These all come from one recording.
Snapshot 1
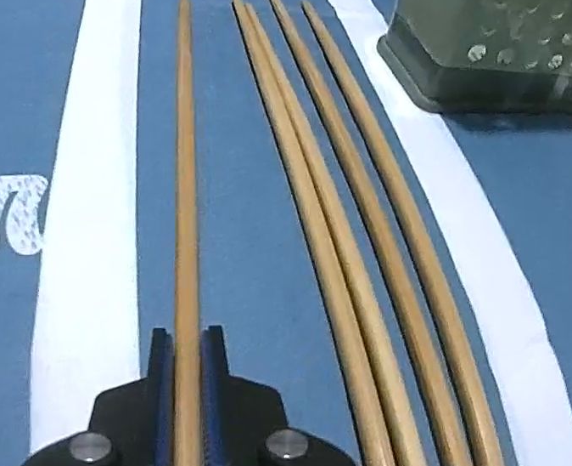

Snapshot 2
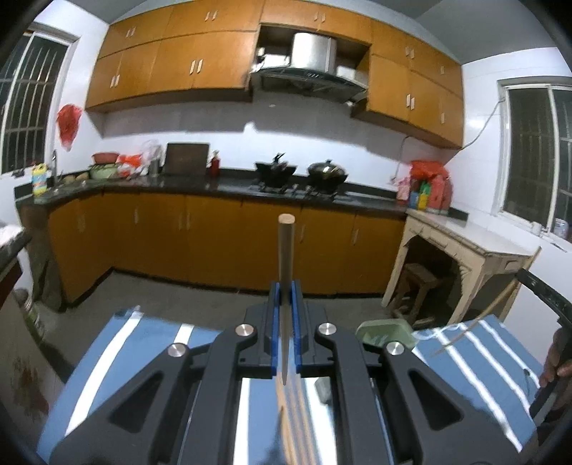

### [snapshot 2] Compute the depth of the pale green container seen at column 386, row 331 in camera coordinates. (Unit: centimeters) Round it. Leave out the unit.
31

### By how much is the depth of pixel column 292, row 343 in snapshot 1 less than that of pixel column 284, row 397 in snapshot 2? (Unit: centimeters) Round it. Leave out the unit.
16

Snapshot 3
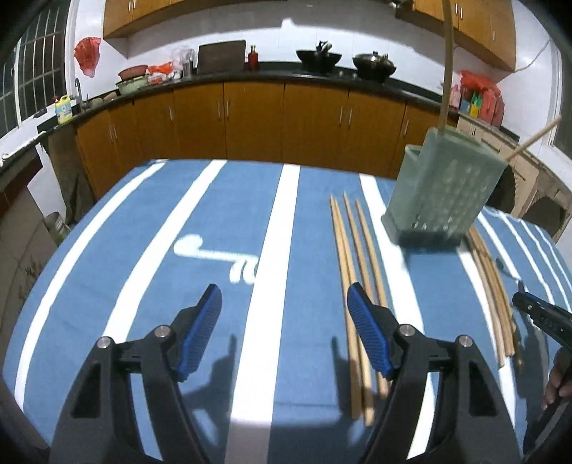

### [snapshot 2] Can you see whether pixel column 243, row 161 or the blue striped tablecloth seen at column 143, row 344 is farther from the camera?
pixel column 243, row 161

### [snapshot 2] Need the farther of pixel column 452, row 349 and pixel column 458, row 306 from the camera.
pixel column 458, row 306

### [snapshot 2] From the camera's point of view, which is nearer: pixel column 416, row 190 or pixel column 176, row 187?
pixel column 176, row 187

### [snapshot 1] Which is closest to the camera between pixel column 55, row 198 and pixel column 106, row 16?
pixel column 55, row 198

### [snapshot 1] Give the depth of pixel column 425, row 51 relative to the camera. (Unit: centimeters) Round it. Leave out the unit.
22

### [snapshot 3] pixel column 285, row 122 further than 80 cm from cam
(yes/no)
Yes

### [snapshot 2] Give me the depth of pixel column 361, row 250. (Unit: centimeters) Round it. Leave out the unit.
152

